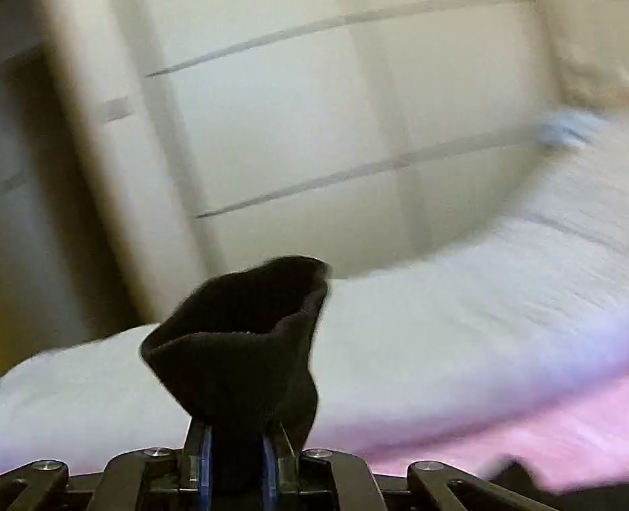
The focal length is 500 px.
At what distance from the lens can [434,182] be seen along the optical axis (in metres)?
1.778

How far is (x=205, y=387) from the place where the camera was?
0.098m

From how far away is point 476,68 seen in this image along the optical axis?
168.0 cm

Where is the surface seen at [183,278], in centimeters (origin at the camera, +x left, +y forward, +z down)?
(48.3, 180.0, 8.4)

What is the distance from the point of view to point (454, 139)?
1742 millimetres

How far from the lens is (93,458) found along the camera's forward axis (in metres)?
0.557

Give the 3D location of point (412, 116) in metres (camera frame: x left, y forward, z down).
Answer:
(-0.360, 1.719, -0.493)

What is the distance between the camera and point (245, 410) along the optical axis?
10.1 cm

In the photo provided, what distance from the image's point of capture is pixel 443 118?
1.724 metres

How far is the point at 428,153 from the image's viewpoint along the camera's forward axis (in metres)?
1.755

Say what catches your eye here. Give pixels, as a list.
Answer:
- white quilt [509, 315]
- white wardrobe [306, 78]
